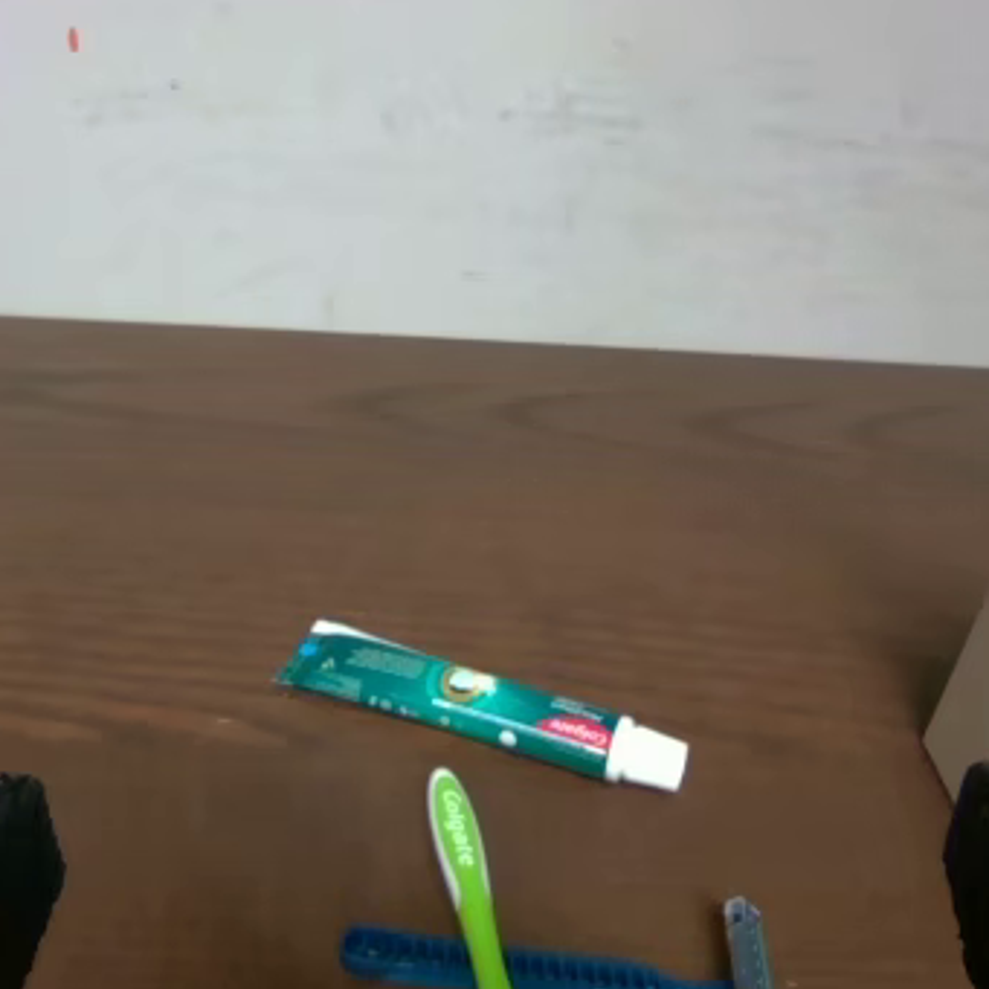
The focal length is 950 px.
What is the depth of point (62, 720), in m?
0.32
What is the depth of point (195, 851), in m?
0.28
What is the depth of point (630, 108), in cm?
54.4
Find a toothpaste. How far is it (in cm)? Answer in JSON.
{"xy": [352, 668], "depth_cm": 33.4}
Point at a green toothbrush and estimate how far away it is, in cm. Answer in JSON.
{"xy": [450, 804], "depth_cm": 28.0}
